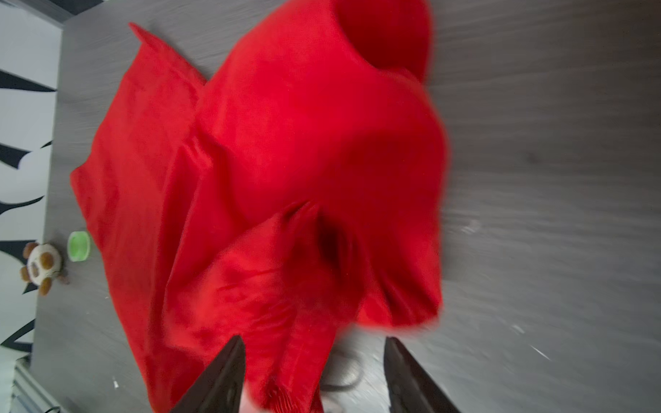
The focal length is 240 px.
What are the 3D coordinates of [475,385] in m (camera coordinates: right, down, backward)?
(0.108, 0.126, -0.188)

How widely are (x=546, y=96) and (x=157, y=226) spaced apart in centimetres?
43.3

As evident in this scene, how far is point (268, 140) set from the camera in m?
0.22

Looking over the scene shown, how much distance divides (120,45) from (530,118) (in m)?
0.59

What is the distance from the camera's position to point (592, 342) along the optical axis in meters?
0.17

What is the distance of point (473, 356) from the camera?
0.19 m

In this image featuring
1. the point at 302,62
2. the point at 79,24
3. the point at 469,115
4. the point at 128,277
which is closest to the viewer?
the point at 302,62

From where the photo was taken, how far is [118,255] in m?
0.36

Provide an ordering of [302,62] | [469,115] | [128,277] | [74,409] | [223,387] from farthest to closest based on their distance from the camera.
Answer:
[74,409] → [128,277] → [469,115] → [302,62] → [223,387]

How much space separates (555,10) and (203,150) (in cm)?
31.2

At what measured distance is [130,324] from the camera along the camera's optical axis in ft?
1.11

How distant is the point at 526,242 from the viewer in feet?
0.60

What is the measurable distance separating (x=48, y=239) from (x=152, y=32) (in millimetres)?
460

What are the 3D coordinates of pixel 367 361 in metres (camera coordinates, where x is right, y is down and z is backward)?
(0.032, 0.130, -0.218)

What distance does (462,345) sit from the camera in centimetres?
19.3

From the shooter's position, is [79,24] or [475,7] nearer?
[475,7]

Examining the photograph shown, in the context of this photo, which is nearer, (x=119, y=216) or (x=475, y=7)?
(x=475, y=7)

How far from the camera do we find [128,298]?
34.6cm

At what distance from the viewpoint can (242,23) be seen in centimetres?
29.9

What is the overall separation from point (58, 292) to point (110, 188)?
0.26 metres

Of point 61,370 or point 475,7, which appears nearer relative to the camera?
point 475,7

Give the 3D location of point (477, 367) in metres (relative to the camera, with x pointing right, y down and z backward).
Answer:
(0.109, 0.114, -0.189)

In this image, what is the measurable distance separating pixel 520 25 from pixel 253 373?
32.8cm
